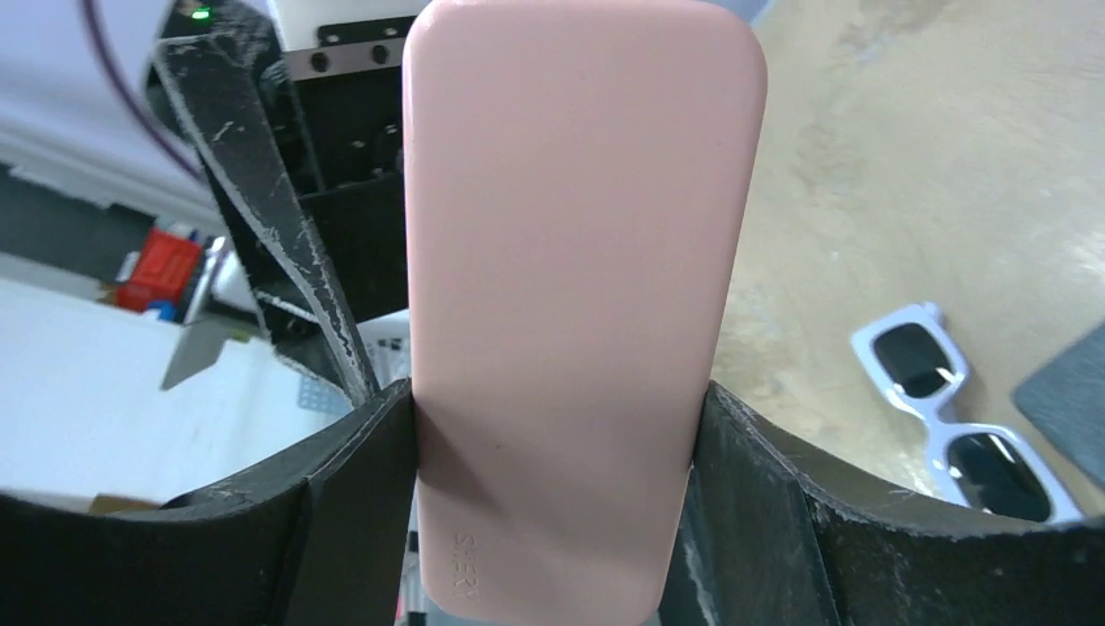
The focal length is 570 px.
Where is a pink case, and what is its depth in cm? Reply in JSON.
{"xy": [585, 107], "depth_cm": 10.9}
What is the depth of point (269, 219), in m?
0.157
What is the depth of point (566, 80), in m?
0.107
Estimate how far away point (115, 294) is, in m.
2.627
